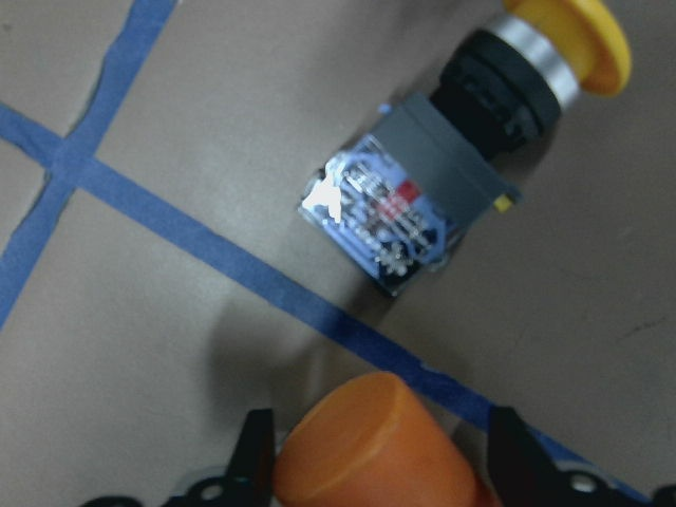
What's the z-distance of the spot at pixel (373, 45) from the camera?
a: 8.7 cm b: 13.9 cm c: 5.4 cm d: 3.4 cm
b: 13.9 cm
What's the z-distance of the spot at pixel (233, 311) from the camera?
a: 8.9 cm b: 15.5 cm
b: 15.5 cm
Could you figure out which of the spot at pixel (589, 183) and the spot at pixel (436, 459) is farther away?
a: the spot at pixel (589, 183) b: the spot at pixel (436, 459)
a: the spot at pixel (589, 183)
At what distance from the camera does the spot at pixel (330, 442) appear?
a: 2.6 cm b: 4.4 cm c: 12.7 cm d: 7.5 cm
c: 12.7 cm
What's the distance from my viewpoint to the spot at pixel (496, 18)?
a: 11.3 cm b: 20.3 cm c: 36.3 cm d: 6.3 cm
a: 11.3 cm
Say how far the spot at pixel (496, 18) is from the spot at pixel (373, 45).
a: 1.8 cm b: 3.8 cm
b: 3.8 cm
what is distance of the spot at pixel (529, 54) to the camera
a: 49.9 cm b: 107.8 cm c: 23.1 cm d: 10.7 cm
d: 10.7 cm
